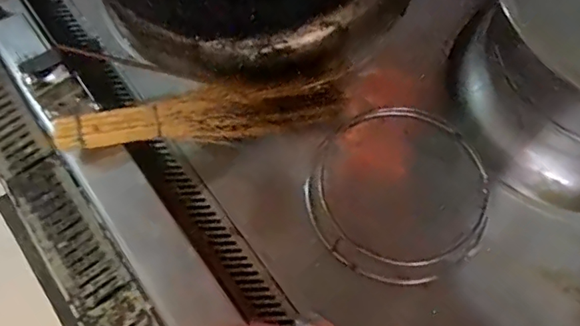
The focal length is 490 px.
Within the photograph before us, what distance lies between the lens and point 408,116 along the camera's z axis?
69.1 cm

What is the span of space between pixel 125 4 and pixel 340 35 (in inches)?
12.84

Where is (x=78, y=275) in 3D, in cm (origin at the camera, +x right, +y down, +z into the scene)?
(-55.6, 29.4, 128.9)

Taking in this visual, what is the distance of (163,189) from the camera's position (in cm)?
67.9

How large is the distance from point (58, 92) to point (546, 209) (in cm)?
65.8

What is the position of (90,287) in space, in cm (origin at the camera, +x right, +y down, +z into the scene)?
(-52.8, 33.1, 130.3)

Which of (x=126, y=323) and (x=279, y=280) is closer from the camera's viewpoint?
(x=279, y=280)

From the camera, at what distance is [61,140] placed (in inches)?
24.82

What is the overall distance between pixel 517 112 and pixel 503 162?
6.7 cm

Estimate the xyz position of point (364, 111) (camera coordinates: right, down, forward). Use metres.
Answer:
(0.105, -0.073, 0.699)

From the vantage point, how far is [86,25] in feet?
2.79

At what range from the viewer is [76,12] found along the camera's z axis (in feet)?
2.70

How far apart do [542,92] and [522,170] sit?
10.2 centimetres

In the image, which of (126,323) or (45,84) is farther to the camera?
(126,323)

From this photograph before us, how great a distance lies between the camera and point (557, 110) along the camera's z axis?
61.7cm

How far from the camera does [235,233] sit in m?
0.68

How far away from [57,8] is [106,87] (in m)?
0.18

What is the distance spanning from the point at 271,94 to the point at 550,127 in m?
0.36

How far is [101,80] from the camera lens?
73.0cm

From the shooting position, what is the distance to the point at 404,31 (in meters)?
0.68

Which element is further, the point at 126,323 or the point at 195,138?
the point at 126,323
